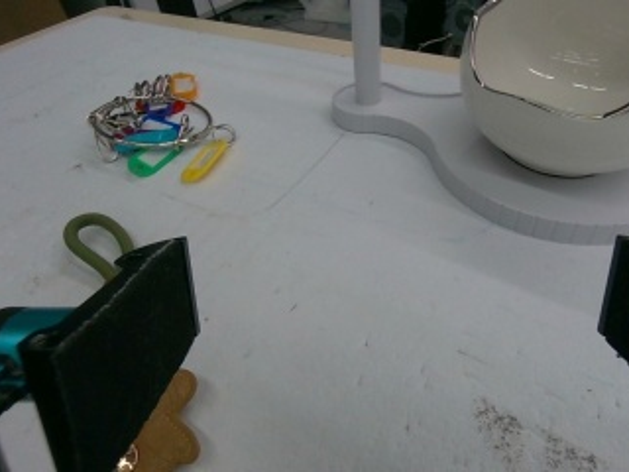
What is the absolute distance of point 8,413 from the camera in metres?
0.20

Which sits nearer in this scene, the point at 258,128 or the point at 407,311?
the point at 407,311

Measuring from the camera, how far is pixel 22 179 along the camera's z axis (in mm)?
332

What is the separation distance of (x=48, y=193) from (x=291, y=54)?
26.3cm

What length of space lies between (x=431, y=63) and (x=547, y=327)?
1.092 ft

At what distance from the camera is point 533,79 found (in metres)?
0.27

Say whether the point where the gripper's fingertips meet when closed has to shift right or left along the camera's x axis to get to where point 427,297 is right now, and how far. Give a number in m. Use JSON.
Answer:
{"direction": "right", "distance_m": 0.039}

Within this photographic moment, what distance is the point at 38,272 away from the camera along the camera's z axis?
26.1 cm

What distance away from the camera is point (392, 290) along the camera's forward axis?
220 millimetres

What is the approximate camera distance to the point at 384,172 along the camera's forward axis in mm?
290

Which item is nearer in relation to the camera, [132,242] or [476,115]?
[476,115]

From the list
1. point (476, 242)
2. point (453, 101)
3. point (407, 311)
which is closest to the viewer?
point (407, 311)

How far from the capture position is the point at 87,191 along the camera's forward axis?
313 millimetres

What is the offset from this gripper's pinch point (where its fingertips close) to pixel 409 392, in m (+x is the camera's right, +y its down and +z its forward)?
(0.023, 0.061, 0.070)

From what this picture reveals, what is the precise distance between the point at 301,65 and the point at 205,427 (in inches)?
13.68

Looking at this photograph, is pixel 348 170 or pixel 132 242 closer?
pixel 132 242

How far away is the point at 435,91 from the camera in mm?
359

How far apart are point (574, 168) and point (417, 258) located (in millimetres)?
99

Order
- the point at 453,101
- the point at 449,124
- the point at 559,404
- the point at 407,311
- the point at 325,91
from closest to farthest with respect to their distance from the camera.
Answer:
the point at 559,404 → the point at 407,311 → the point at 449,124 → the point at 453,101 → the point at 325,91

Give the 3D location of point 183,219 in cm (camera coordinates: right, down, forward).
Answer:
(-8.2, -1.1, 27.9)

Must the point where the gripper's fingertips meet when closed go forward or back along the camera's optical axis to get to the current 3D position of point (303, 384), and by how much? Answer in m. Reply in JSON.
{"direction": "forward", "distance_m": 0.080}

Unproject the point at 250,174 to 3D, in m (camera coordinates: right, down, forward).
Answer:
(-0.044, -0.044, 0.306)

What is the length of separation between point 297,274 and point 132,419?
16.6cm

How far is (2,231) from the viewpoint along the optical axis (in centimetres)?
29.1

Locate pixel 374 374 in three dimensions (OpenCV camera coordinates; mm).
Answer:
(27, 62, 189)

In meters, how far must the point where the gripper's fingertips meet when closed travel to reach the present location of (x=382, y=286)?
0.12

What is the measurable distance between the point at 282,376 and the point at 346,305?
48 mm
